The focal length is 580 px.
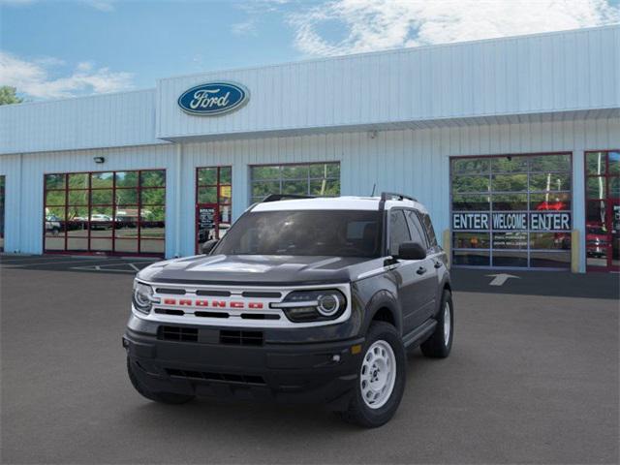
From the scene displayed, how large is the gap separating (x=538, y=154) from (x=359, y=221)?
1488cm

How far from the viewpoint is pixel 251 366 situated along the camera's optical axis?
12.7 feet

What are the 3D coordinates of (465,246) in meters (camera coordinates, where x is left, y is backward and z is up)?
(-5.21, -19.31, -0.47)

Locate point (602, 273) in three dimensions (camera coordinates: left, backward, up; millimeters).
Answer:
(-8768, -17297, -1236)

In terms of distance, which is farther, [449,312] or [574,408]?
[449,312]

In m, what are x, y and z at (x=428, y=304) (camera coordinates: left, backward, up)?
(-1.25, -6.06, -0.76)

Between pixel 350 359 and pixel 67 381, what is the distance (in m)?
3.30

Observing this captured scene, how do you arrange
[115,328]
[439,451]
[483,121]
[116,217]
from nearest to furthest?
[439,451] → [115,328] → [483,121] → [116,217]

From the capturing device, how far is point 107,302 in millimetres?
11219

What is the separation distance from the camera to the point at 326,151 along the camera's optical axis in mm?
20922

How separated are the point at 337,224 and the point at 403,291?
851mm

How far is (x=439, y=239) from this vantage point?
19.5m

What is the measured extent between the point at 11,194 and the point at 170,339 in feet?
89.5

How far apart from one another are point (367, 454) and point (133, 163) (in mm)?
22787

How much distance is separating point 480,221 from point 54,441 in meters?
16.9

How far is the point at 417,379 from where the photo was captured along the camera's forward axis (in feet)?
19.0

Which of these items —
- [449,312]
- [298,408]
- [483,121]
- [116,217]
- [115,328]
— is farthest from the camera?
[116,217]

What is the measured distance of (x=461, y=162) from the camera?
63.3ft

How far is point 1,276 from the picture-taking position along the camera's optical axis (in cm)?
1611

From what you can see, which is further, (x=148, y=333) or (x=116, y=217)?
(x=116, y=217)

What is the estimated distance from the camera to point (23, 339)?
305 inches

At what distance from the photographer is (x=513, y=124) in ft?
60.4

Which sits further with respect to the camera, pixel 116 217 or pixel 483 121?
pixel 116 217
